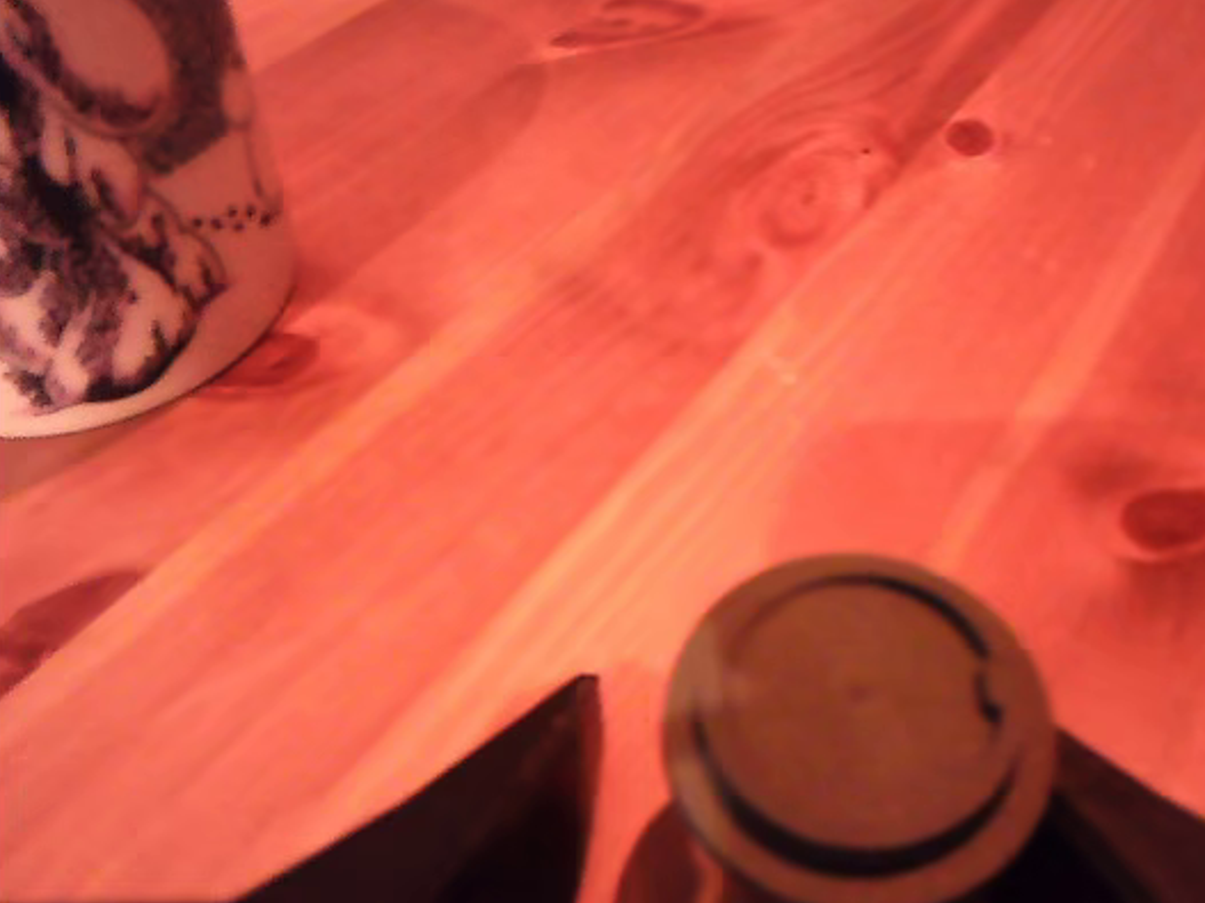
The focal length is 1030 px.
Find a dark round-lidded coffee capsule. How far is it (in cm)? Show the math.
Location: (856, 739)
Endpoints: (760, 886), (959, 588)
Size in pixels = √((959 - 760)² + (886 - 588)²) = 358 px
Real size ≈ 3.4 cm
Depth = focal length × real size / size in pixels = 1030 × 3.4 / 358 = 9.8 cm
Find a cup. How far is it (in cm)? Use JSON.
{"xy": [140, 248], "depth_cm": 15.1}
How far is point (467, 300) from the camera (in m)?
0.188
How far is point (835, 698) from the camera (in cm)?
9.3
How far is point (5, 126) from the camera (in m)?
0.127
